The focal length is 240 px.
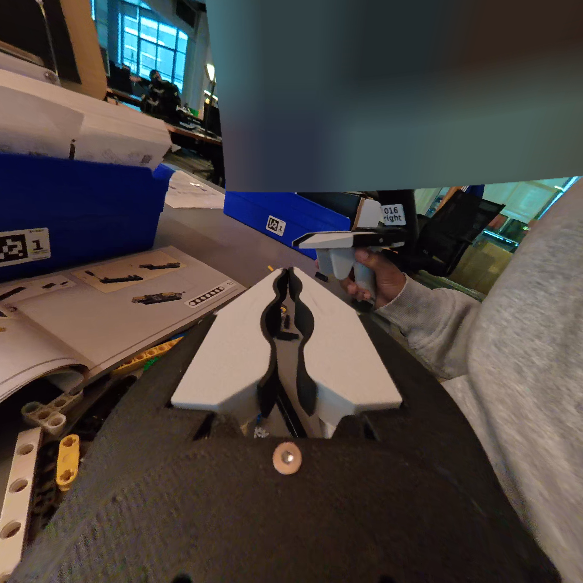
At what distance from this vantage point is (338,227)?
0.449 meters

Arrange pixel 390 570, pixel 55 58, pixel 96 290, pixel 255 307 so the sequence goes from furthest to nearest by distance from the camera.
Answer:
1. pixel 55 58
2. pixel 96 290
3. pixel 255 307
4. pixel 390 570

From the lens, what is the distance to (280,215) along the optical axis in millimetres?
490

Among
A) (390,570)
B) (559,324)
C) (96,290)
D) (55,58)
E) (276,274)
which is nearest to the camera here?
(390,570)

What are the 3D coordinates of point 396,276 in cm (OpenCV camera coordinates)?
(14.3, -2.0, 33.3)

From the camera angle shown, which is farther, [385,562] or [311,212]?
[311,212]

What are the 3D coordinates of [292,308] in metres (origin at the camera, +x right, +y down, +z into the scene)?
(0.001, 0.023, 0.318)

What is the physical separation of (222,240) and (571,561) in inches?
18.03

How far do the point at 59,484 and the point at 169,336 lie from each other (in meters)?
0.108

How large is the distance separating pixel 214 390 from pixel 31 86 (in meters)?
0.251

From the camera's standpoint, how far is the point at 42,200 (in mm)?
190

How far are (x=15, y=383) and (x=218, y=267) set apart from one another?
24.1cm

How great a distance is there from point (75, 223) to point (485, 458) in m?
0.307

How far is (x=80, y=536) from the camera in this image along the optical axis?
4.1 centimetres

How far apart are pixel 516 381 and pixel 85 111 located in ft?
1.305

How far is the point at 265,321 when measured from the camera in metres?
0.092

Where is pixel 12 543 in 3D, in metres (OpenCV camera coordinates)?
(-0.106, 0.096, 0.093)

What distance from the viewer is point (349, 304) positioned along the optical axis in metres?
0.386

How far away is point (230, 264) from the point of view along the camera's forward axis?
0.360m

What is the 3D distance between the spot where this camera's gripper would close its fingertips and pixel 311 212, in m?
0.336

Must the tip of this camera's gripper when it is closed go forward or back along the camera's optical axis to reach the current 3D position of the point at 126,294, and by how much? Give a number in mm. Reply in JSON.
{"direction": "forward", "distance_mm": 75}

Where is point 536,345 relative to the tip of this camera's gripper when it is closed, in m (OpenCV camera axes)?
(0.185, 0.055, 0.032)

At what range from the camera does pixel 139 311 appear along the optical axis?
0.704 feet

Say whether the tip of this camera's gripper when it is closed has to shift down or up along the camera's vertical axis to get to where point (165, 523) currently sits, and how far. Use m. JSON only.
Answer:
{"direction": "down", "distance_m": 0.054}

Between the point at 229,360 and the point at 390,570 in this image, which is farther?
the point at 229,360

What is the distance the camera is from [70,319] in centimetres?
18.3

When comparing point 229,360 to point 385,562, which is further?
point 229,360
